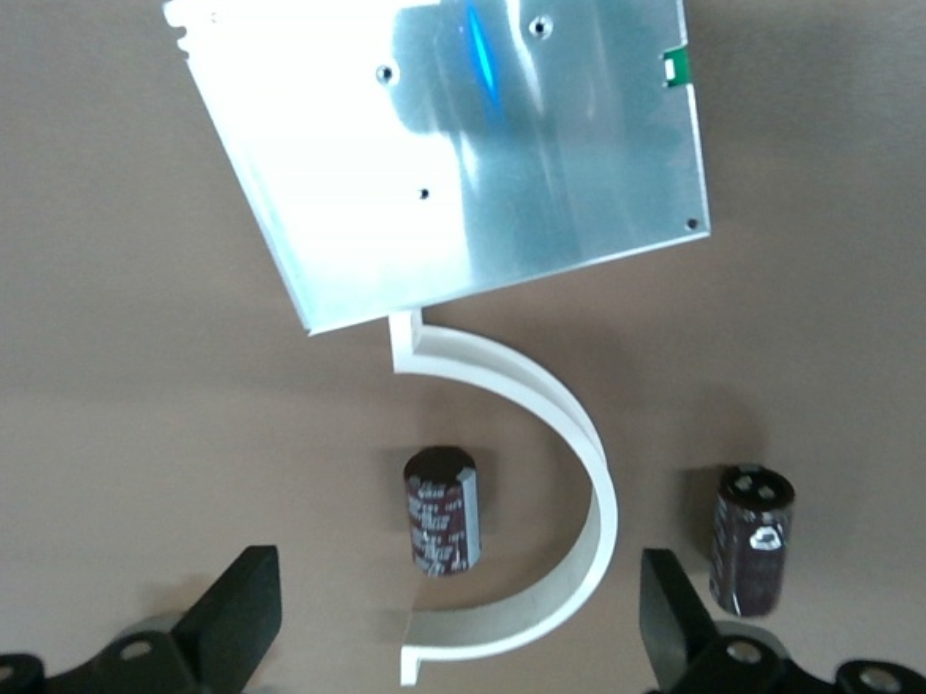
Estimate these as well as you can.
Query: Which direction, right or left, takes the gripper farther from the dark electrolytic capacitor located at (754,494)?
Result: Left
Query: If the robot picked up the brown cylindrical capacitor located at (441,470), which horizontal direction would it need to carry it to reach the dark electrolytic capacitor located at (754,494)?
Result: Right
